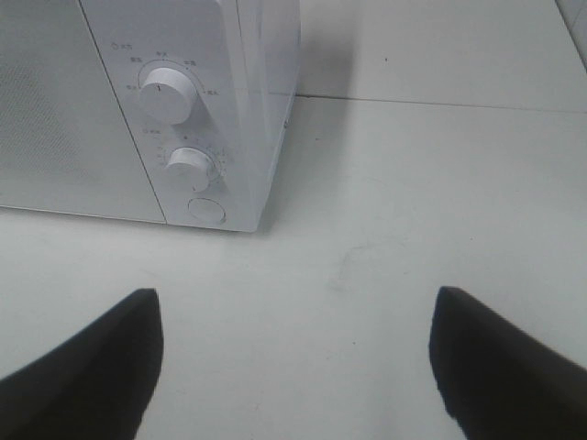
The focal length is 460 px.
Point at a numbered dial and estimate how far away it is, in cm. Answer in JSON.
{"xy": [168, 95], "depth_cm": 31.2}
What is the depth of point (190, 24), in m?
0.287
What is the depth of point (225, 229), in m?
0.470
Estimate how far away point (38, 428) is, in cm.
6.3
